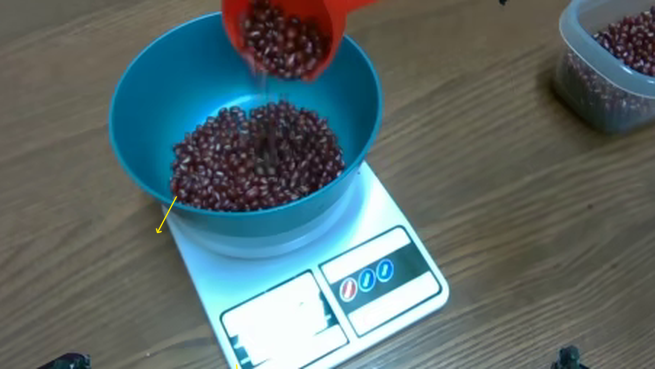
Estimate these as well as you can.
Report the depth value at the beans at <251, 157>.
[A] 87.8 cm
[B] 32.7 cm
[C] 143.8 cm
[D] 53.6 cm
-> B
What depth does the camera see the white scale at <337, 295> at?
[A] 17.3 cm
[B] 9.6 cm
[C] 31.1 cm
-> C
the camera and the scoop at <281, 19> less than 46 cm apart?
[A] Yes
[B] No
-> A
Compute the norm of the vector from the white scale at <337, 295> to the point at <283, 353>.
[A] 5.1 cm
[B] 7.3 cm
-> A
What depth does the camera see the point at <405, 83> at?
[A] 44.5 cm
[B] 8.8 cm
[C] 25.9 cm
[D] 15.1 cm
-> A
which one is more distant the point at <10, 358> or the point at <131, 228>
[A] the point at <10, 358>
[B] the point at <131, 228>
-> B
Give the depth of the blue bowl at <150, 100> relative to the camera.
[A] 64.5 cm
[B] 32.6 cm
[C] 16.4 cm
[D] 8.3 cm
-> B
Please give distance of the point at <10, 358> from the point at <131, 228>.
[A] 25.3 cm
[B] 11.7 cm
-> B
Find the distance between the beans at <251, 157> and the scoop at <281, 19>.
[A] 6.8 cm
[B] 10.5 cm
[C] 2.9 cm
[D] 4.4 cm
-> B
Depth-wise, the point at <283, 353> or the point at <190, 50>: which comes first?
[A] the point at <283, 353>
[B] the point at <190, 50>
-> A
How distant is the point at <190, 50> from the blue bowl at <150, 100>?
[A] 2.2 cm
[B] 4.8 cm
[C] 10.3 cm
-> B
